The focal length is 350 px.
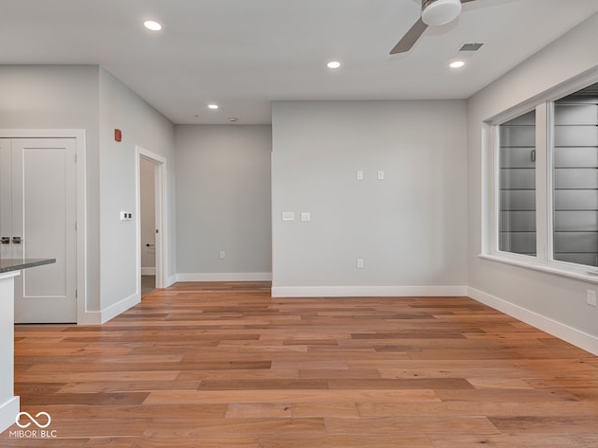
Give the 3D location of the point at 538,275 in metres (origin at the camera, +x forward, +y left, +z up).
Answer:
(3.50, -2.42, -0.52)

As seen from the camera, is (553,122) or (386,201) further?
(386,201)

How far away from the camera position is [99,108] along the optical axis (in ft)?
12.2

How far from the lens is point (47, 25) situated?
115 inches

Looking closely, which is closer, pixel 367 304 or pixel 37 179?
pixel 37 179

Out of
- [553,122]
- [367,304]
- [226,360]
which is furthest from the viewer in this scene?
[367,304]

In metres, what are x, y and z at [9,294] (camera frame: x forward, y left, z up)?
(1.89, 1.57, -0.38)

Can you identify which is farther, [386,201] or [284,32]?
[386,201]

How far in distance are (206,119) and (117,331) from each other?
3.70 meters

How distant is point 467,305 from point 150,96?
16.3ft

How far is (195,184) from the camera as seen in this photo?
6.22m

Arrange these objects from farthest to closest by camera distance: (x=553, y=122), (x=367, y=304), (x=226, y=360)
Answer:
(x=367, y=304) → (x=553, y=122) → (x=226, y=360)

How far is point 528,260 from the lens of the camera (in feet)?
12.5

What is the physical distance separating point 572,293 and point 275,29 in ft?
11.4

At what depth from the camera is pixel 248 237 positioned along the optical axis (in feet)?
20.5

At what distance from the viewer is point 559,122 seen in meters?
3.39

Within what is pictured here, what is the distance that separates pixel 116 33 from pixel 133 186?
1.96m

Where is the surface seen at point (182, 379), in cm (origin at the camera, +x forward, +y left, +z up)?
(242, 81, -108)

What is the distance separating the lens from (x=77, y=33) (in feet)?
10.0

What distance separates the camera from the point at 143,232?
7.22 metres

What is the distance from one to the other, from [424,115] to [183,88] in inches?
129

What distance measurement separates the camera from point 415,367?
260cm

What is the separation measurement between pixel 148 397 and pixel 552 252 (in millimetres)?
3797
